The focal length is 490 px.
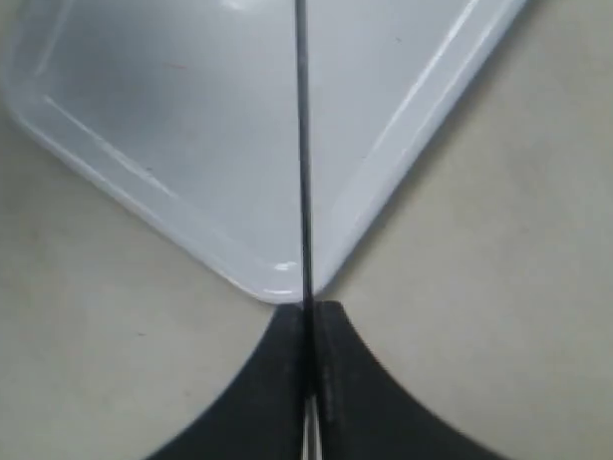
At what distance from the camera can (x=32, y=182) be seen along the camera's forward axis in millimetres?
269

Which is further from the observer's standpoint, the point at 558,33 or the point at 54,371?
the point at 54,371

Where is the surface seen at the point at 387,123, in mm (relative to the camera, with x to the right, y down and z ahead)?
(37, -49, 225)

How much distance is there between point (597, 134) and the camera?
8.32 inches

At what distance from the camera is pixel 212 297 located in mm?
259

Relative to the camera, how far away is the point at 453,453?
0.06 metres

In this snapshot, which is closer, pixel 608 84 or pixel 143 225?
pixel 608 84

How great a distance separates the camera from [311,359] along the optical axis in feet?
0.33

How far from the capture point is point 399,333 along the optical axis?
242 millimetres

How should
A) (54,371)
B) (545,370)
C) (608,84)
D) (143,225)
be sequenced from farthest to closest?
(54,371) > (143,225) > (545,370) > (608,84)

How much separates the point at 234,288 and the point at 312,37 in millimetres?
130

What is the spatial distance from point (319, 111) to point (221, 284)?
0.334 feet

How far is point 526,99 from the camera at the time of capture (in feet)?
0.70

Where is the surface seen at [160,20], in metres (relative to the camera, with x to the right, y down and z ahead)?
(-0.072, -0.103, 0.239)

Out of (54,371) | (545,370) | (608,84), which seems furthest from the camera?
(54,371)

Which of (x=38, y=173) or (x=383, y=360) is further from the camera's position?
(x=38, y=173)

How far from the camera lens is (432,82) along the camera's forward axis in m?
0.22

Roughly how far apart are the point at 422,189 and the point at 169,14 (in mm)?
149

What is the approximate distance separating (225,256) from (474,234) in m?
0.12

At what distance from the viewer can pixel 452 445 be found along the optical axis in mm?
63

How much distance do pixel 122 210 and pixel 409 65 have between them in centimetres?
16.3

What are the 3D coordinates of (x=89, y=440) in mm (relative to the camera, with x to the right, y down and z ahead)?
(-124, 119, 287)

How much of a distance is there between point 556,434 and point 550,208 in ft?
0.35
